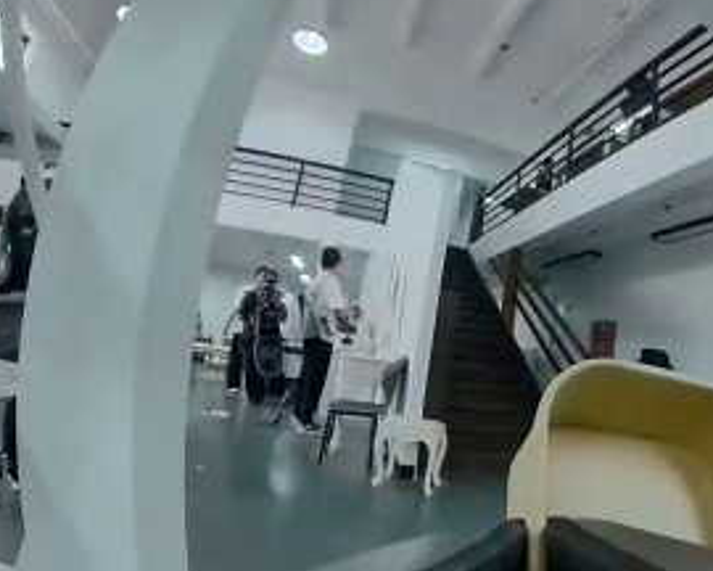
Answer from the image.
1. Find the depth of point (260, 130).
About 6.48 m
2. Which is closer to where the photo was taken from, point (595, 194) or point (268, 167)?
Point (595, 194)
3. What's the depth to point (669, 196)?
About 2.89 m
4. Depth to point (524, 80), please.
About 6.40 m
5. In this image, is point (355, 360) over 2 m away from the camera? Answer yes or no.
Yes
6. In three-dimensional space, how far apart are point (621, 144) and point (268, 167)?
About 4.86 m
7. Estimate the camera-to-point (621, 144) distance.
About 3.22 m
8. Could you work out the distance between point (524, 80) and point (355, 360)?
About 6.12 m
